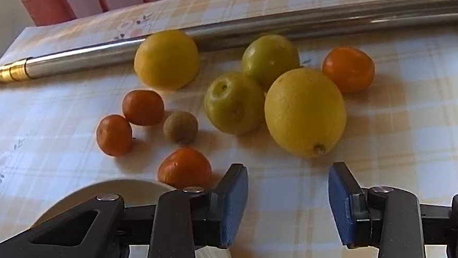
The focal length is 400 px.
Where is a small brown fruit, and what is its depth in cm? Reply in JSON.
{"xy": [181, 125], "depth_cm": 30.4}
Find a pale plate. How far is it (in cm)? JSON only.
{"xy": [131, 191], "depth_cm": 26.1}
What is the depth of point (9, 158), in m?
0.36
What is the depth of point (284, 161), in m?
0.28
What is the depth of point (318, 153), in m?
0.25
